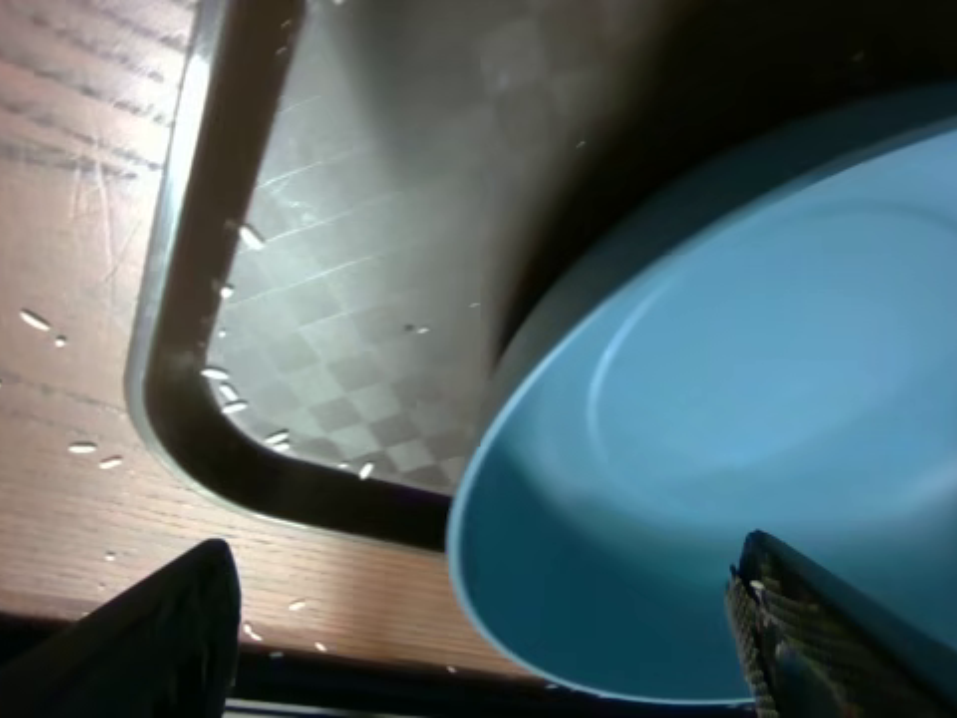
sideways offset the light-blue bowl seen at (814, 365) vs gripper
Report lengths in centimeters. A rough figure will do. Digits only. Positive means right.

10

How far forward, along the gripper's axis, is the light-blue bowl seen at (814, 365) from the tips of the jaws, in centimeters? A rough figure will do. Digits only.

10

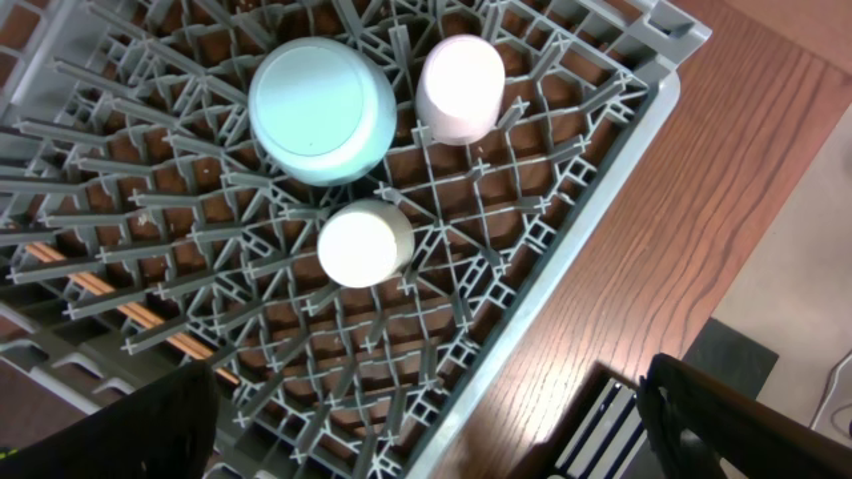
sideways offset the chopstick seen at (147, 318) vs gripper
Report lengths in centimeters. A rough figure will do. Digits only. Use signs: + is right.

-27

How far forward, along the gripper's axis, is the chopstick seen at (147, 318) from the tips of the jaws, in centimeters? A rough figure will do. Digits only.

27

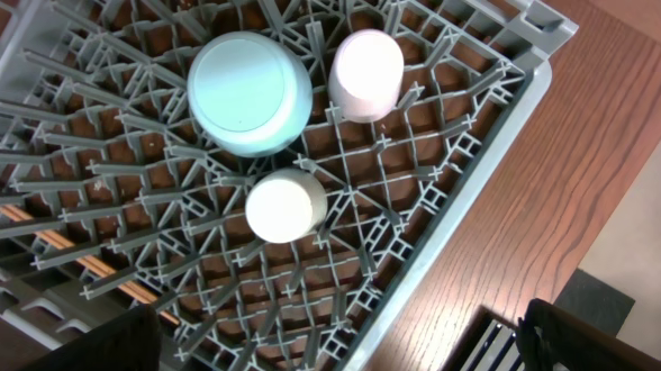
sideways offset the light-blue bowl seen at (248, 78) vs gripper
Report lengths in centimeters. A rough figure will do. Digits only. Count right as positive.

-8

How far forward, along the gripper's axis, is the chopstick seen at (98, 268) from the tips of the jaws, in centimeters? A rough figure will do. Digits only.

27

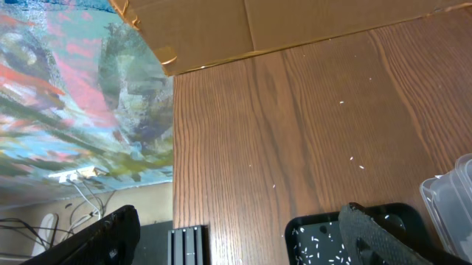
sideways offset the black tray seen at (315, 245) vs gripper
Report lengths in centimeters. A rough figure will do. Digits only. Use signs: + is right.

12

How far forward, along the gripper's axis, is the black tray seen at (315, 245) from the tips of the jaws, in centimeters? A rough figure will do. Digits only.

18

